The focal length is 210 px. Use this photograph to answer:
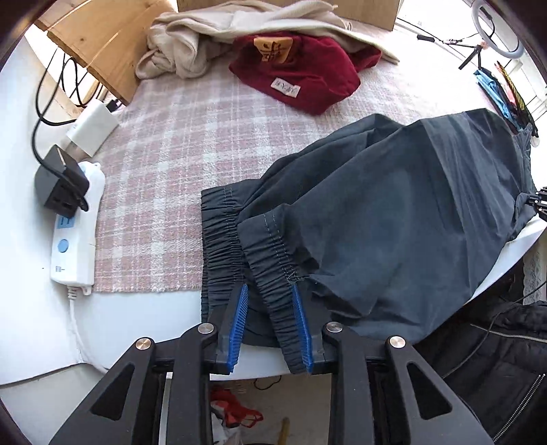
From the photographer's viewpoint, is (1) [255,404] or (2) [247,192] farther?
(1) [255,404]

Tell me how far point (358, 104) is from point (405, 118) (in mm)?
70

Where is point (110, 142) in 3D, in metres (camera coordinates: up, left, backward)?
(0.107, 0.187, -0.180)

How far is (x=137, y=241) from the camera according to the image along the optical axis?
0.517ft

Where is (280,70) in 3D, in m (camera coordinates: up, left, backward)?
(0.179, -0.014, -0.183)

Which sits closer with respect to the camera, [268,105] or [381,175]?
[381,175]

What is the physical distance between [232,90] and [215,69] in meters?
0.06

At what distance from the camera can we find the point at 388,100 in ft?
0.67

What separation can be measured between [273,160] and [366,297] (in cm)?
13.3

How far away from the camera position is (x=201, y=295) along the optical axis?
142mm

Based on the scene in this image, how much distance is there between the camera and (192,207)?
0.541 feet

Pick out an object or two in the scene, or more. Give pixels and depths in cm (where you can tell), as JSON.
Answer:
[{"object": "trousers", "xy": [392, 212], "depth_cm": 14.4}, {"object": "elastic cuff", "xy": [273, 274], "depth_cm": 13.0}, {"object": "dark red garment", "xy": [307, 67], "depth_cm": 17.3}, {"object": "power strip", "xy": [77, 232]}, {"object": "checked cloth", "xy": [164, 163], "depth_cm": 17.3}]

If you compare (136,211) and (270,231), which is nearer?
(270,231)

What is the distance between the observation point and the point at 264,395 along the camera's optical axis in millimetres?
646

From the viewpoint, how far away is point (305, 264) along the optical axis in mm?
133

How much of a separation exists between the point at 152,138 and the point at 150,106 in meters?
0.06

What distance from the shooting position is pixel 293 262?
0.433 feet

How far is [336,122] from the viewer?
0.615 ft
